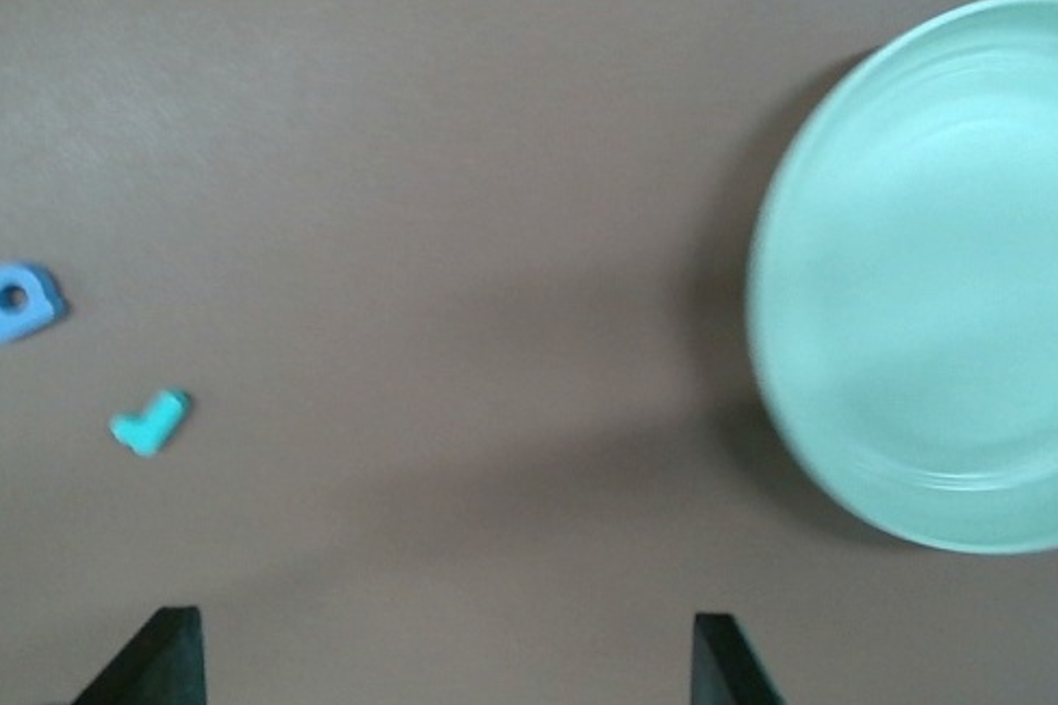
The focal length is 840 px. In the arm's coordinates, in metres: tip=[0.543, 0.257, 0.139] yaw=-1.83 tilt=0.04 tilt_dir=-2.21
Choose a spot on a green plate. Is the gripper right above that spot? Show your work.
Green plate: at (974, 252)
Spot straight below the gripper: (463, 433)
Gap right in the picture ≈ 0.189 m
Gap up in the picture ≈ 0.066 m
Picture right, in the arm's axes = (cos(yaw), sin(yaw)) = (cos(-1.83), sin(-1.83)) = (-0.256, -0.967)
Picture up, in the arm's axes = (-sin(yaw), cos(yaw)) = (0.967, -0.256)
Move = gap right × picture right + gap up × picture up = 0.189 × (-0.256, -0.967) + 0.066 × (0.967, -0.256) = (0.015, -0.200) m
Goal = tip + move = (0.543, 0.257) + (0.015, -0.200) = (0.558, 0.057) m
Length of the move = √(0.015² + (-0.200)²) = 0.201 m
Lined up (within 0.02 m)? 0.201 ≥ 0.02, so no
